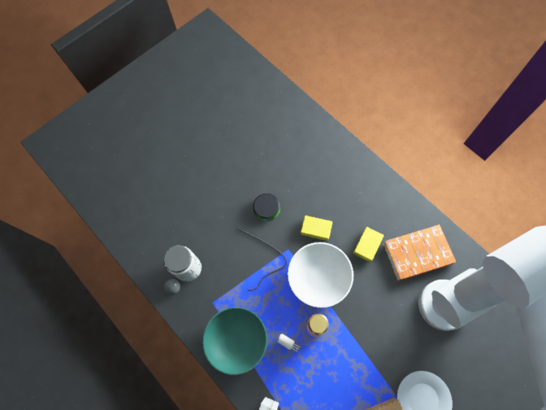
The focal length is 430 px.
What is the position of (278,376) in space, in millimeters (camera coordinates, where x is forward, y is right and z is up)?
(1199, 15, -482)

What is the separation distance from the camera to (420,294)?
4.103ft

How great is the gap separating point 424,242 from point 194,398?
1.21 metres

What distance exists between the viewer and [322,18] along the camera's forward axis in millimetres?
2518

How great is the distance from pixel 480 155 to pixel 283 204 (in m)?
1.31

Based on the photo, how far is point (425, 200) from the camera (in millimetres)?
1362

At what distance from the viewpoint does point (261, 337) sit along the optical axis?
1.21 m

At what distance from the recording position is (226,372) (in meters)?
1.15

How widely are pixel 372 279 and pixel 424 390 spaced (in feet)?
1.08

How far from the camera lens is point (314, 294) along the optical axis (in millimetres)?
1264

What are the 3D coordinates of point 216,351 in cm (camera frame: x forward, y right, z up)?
(121.0, -16.0, -41.6)

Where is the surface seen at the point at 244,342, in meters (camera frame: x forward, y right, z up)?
(1.231, -0.081, -0.396)

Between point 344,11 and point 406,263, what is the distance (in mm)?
1832

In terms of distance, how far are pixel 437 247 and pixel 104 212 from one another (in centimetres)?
105.4

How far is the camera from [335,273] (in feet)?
4.21

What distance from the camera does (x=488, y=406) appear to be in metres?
1.15

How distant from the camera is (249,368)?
1.15 m

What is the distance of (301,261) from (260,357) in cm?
29.8
